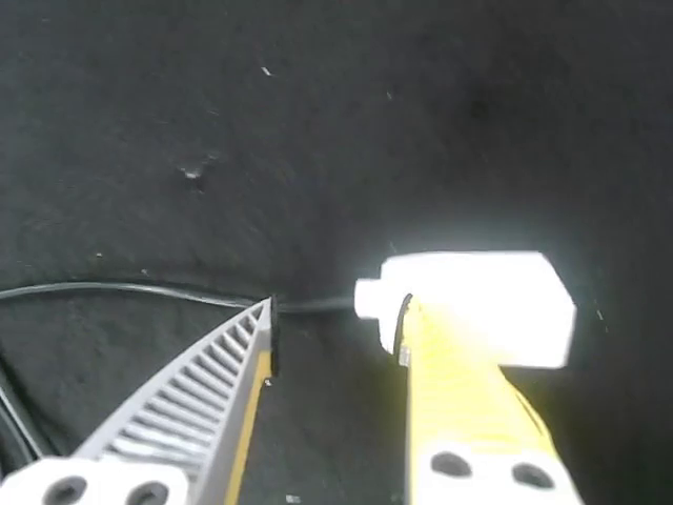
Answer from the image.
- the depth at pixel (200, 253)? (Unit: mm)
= 166
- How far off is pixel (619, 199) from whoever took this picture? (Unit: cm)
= 15.9
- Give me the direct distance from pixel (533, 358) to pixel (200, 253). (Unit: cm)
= 11.2
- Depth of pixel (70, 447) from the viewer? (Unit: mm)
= 155
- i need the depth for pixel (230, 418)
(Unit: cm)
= 9.0
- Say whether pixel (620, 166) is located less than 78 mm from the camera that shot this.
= No
